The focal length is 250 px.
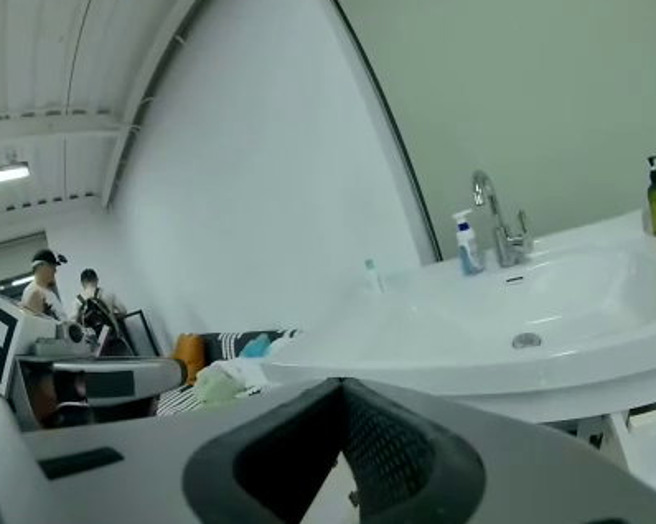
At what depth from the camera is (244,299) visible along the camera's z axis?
1.390m

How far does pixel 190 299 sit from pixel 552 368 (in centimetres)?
214.5

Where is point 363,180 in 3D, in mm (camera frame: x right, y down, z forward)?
(117, -275, 805)

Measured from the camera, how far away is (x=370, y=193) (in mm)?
804

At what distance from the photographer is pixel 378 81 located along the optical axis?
0.844 meters

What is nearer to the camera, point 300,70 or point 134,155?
point 300,70

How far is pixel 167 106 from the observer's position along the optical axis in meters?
1.503

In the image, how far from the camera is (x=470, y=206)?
30.91 inches

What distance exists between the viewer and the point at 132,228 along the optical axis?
8.216 ft

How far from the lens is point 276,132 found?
0.972 meters

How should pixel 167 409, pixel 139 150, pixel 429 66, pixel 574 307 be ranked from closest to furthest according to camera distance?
1. pixel 574 307
2. pixel 429 66
3. pixel 167 409
4. pixel 139 150

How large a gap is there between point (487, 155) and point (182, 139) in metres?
1.736

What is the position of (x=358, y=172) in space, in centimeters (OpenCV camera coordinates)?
(10.1, -30.5, 80.8)

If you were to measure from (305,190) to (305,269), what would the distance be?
12.99 inches

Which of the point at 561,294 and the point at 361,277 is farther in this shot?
the point at 361,277

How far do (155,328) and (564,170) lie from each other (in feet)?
12.868

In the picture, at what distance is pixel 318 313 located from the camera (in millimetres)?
1079

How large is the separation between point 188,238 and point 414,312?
1597mm

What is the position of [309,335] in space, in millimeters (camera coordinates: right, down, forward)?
(-48, 184, 612)

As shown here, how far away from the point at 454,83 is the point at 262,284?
120.6cm

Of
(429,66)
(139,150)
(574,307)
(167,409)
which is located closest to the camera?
(574,307)

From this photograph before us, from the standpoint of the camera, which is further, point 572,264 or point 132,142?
point 132,142

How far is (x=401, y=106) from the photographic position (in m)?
0.824
